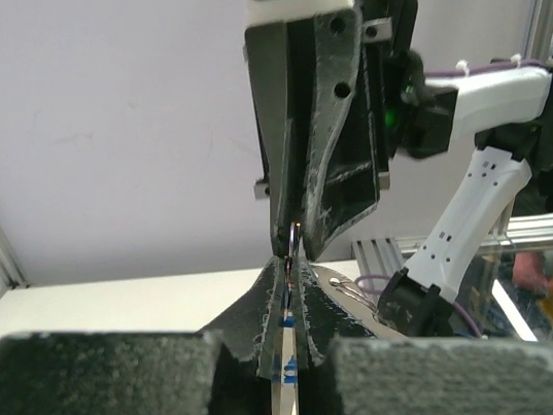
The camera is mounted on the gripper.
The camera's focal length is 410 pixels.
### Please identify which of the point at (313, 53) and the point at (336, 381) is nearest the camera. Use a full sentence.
Looking at the point at (313, 53) and the point at (336, 381), the camera sits closer to the point at (336, 381).

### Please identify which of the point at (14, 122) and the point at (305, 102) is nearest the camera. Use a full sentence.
Looking at the point at (14, 122) and the point at (305, 102), the camera sits closer to the point at (305, 102).

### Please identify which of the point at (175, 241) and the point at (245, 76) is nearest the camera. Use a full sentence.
Looking at the point at (175, 241) and the point at (245, 76), the camera sits closer to the point at (245, 76).

